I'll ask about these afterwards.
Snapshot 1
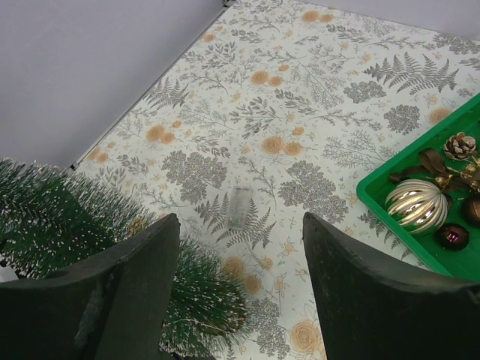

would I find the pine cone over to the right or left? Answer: Right.
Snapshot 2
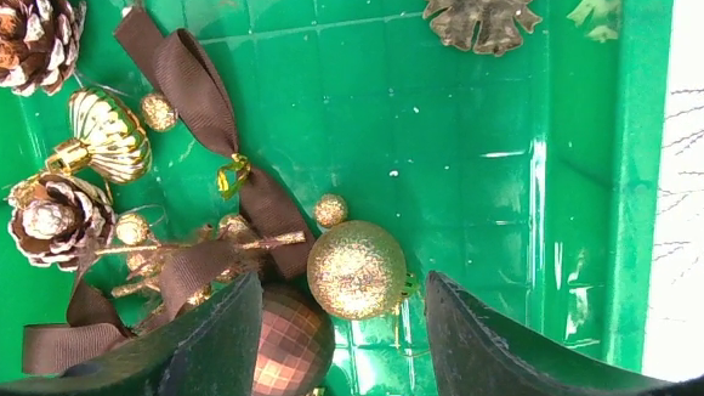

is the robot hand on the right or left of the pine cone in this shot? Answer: Right.
